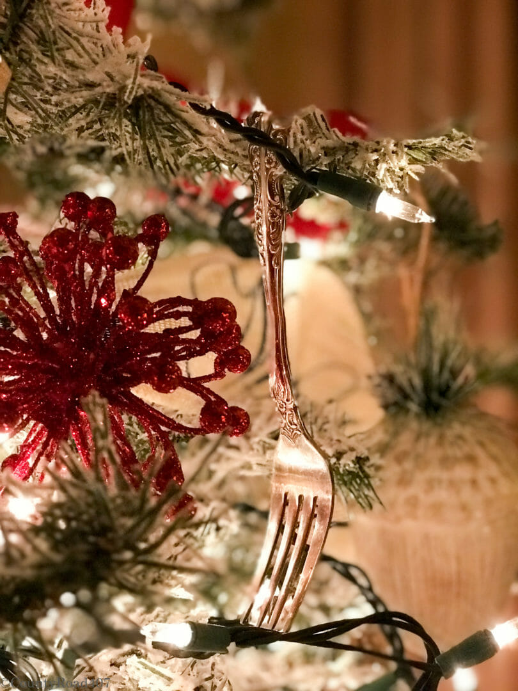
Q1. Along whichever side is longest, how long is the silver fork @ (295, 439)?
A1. 7.6 in.

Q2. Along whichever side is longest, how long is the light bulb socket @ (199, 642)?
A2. 1.0 in.

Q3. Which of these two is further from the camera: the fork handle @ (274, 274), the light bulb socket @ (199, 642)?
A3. The fork handle.

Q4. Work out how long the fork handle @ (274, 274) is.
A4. 4.8 in.

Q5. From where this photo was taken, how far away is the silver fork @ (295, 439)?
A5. 14.1 in.

